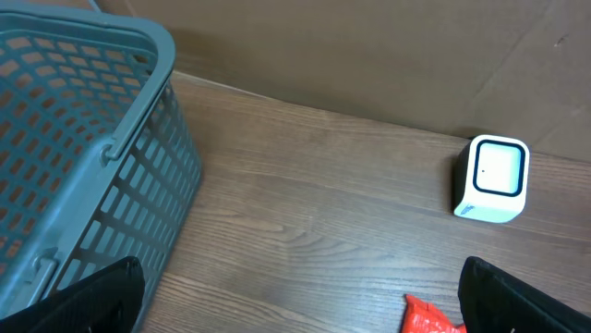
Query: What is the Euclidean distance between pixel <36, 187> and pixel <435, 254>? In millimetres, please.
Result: 667 millimeters
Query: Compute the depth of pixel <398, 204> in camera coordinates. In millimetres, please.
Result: 530 millimeters
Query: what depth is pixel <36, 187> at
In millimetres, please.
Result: 489 millimeters
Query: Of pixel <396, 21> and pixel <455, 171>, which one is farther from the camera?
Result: pixel <455, 171>
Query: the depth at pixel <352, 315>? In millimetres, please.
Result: 454 millimeters
